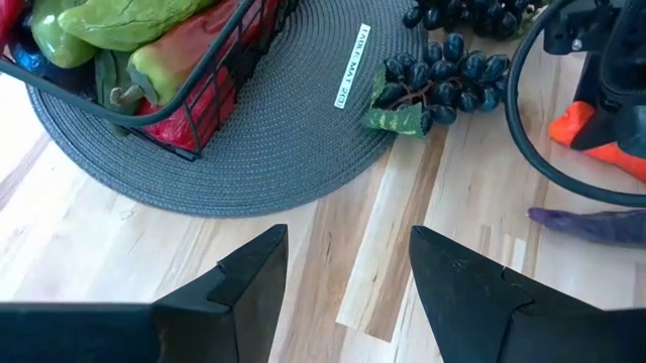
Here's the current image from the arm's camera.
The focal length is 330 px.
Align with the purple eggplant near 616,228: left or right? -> Right.
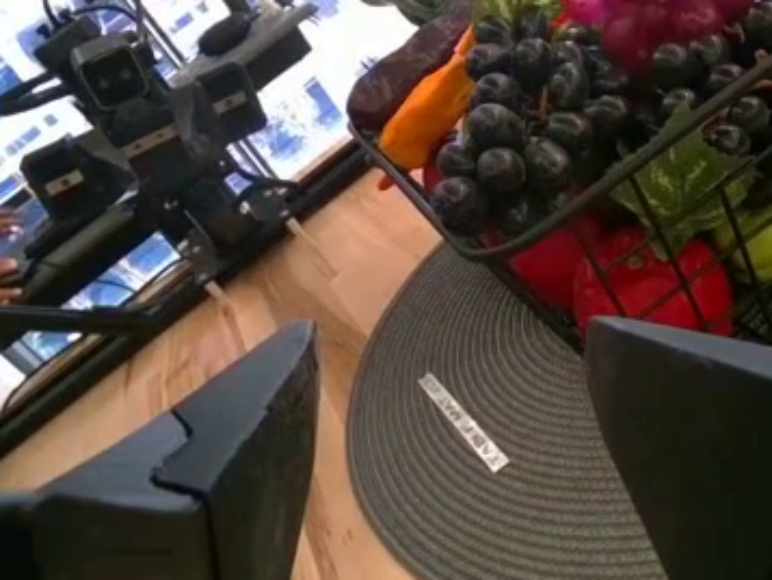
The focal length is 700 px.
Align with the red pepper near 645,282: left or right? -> Right.
